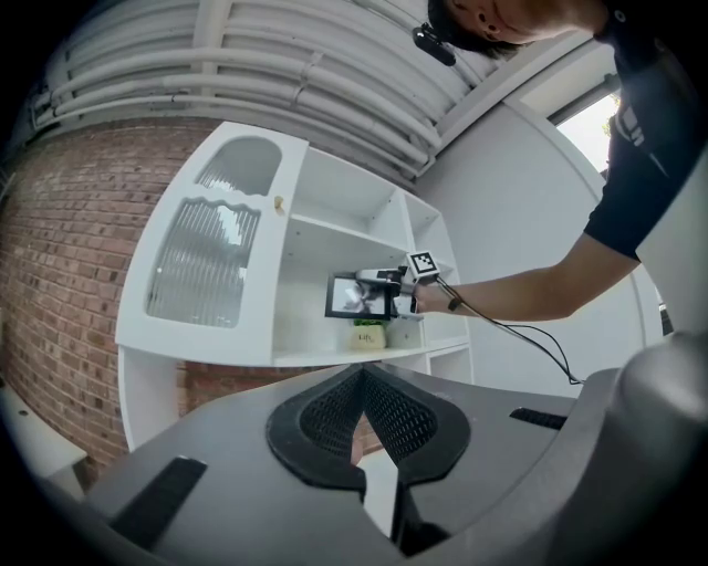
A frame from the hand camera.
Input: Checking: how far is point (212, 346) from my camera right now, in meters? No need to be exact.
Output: 0.21 m.
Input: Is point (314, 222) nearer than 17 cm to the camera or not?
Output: No.
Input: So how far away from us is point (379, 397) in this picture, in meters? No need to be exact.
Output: 0.09 m.
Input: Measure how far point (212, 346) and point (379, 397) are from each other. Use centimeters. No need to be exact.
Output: 28 cm.
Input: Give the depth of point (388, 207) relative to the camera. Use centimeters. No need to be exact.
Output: 70 cm.
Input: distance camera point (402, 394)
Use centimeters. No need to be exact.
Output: 7 cm.
